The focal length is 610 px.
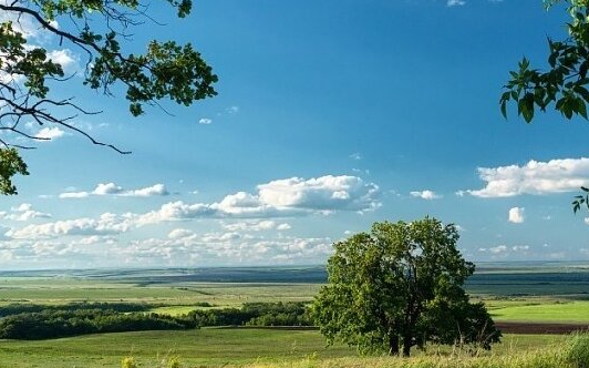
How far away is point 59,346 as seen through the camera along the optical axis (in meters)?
72.9

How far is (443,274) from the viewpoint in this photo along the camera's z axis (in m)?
44.5

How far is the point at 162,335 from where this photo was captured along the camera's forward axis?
78.9m

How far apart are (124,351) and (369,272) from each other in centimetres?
2923

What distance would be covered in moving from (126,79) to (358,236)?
38.3m

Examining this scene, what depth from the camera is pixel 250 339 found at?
69.9 metres

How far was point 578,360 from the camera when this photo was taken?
1750cm

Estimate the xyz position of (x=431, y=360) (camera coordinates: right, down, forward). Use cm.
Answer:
(371, 475, 1629)

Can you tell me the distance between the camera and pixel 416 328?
44.0m

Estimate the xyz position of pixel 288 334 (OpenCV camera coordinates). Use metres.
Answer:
(-0.58, 18.38, 75.38)

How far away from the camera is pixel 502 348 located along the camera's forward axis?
20.0 m

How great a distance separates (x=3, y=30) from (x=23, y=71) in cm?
78

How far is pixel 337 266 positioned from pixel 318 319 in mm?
4533

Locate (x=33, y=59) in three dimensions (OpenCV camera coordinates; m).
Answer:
(-4.09, -1.97, 9.85)

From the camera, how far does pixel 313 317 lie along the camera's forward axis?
47993 millimetres

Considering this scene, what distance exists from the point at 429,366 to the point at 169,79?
983 cm

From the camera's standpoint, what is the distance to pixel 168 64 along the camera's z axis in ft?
32.8

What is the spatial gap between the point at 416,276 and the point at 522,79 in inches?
1693
